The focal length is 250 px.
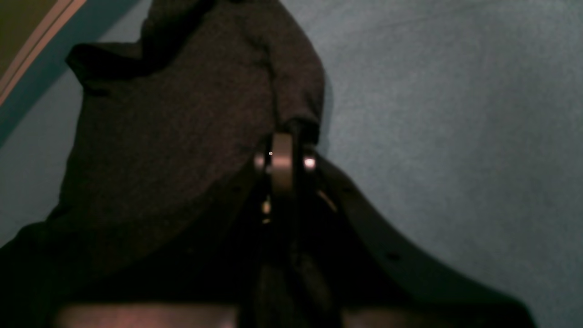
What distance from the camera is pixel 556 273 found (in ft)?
0.26

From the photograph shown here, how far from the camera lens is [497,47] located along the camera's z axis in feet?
0.34

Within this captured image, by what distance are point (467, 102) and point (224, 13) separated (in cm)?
15.0

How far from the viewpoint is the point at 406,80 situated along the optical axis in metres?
0.12

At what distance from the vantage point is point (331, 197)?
0.275 ft

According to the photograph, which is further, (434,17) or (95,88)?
(95,88)

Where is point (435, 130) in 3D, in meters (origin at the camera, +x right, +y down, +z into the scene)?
(0.060, -0.014, 0.104)

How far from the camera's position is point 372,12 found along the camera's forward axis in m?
0.13

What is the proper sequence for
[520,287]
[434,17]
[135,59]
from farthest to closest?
1. [135,59]
2. [434,17]
3. [520,287]

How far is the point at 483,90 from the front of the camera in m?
0.10

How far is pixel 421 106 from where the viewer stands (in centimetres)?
10.9

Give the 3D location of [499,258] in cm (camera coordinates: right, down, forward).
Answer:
(7.1, 3.2, 8.4)

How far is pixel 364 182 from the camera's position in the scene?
108 mm

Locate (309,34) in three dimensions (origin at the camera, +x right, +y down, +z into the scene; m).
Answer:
(0.010, -0.072, 0.139)

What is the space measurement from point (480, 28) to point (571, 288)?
0.343 feet

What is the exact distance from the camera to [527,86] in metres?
0.10

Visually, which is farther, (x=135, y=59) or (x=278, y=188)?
(x=135, y=59)

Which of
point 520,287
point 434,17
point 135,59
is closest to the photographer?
point 520,287

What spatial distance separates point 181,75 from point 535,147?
186 millimetres

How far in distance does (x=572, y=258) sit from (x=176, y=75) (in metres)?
0.21

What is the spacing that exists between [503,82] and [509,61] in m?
0.01

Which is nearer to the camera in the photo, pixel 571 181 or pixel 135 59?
pixel 571 181
